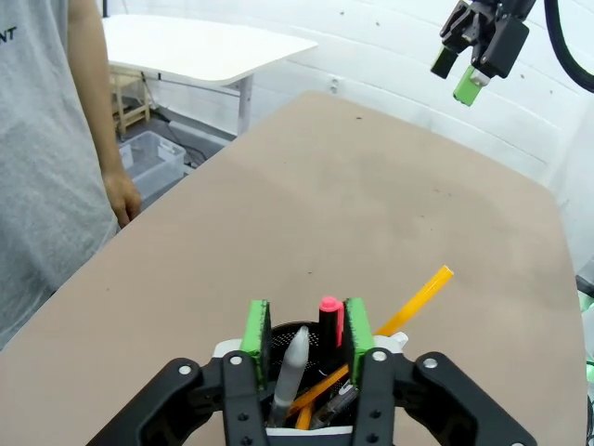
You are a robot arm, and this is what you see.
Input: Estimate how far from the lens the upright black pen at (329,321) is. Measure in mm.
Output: About 174 millimeters from the camera.
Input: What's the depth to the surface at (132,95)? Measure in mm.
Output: 2125 millimeters or so.
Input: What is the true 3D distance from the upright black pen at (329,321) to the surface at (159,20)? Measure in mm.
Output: Around 1476 millimeters.
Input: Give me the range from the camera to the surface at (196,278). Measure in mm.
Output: It's 316 millimeters away.
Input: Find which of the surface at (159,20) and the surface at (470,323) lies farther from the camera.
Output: I think the surface at (159,20).
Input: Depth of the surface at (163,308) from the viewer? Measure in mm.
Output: I'd say 285 millimeters.
